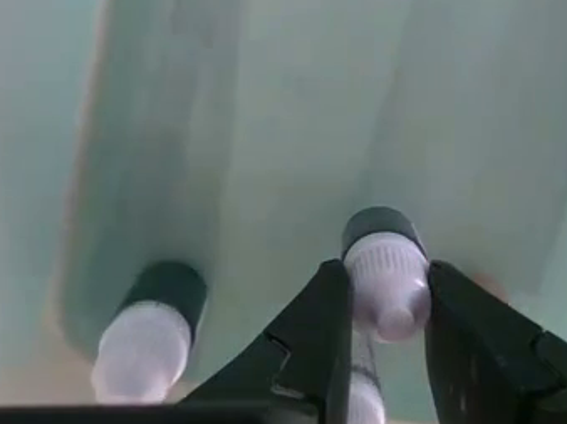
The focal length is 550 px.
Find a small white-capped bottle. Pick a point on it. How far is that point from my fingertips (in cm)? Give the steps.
Where the fingertips would meet: pixel (400, 295), depth ≈ 10.9 cm
Small white-capped bottle: pixel (148, 337), depth ≈ 12.3 cm
Forward = object depth − fingertip depth = 12.3 − 10.9 = 1.4 cm
Right of the fingertips ≈ -5.5 cm
Down from the fingertips ≈ 1.2 cm
Distance = √(forward² + right² + down²) = √(1.4² + (-5.5)² + 1.2²) = 5.8 cm
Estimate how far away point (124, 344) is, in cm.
12.1
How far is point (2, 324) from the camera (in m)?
0.139
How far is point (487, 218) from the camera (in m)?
0.144
